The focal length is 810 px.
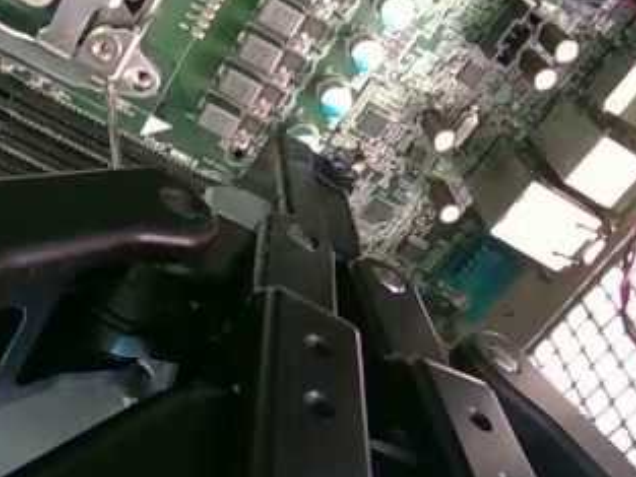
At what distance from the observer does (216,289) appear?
11.0 centimetres

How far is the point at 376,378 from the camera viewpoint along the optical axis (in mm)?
106

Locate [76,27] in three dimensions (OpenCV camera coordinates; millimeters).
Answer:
(-59, -51, 189)

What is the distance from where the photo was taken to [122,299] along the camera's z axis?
10.2cm

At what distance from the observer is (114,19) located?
194 mm

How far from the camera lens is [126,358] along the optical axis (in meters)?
0.105

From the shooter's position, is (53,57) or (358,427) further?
(53,57)

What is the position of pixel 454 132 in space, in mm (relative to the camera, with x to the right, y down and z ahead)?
(34, -27, 210)

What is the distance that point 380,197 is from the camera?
0.751ft

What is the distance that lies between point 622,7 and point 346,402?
15.8 cm

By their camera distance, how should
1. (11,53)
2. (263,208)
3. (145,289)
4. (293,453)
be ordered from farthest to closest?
(11,53), (263,208), (145,289), (293,453)

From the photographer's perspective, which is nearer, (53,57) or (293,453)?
(293,453)

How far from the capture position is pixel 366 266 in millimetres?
128

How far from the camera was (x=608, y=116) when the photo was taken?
0.203m

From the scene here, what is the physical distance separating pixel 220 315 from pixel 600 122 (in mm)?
127

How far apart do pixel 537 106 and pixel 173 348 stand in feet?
0.468

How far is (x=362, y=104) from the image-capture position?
0.215m

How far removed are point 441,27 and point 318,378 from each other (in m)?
0.140

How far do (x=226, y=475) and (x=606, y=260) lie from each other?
0.492 feet

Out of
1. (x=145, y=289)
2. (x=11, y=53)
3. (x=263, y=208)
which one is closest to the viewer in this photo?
(x=145, y=289)

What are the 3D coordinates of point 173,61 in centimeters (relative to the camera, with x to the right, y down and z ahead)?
(-3.7, -4.6, 20.4)

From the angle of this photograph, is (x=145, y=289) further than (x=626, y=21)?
No

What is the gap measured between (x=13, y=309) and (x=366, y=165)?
14.7 centimetres
